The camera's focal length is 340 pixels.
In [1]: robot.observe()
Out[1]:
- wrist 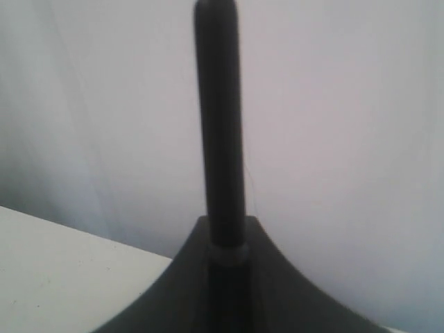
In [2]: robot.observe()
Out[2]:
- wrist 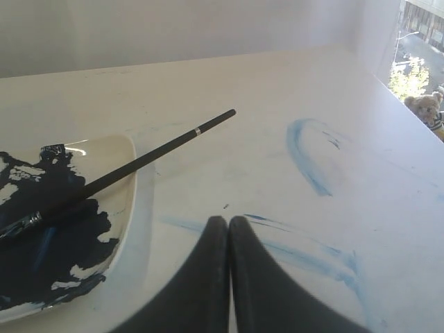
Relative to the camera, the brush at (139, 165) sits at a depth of thirty-eight centimetres.
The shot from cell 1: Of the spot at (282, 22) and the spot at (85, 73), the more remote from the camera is the spot at (85, 73).
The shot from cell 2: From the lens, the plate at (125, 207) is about thirty-six centimetres away.
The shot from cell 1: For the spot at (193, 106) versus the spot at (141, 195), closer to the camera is the spot at (193, 106).
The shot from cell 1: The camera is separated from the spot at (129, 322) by six centimetres.
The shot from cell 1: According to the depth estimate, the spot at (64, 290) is forty-five centimetres from the camera.
